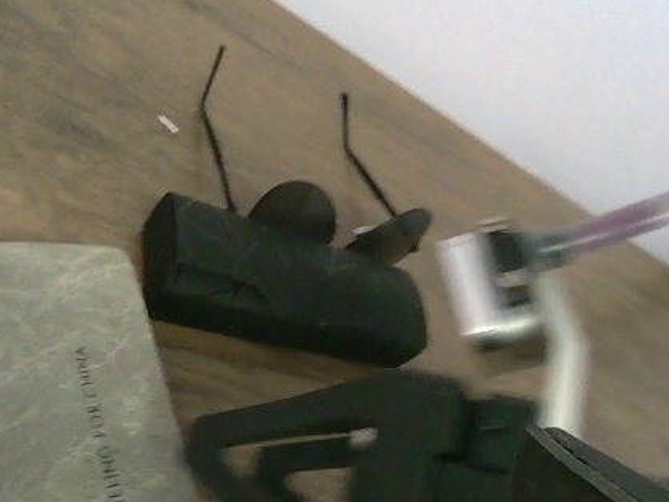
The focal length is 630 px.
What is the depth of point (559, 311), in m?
0.178
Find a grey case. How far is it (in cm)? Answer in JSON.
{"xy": [77, 411], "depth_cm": 20.5}
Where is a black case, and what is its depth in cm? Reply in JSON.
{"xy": [282, 281], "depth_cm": 29.9}
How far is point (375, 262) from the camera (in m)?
0.354
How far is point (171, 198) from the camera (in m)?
0.290
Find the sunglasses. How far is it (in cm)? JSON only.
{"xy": [290, 204], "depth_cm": 32.8}
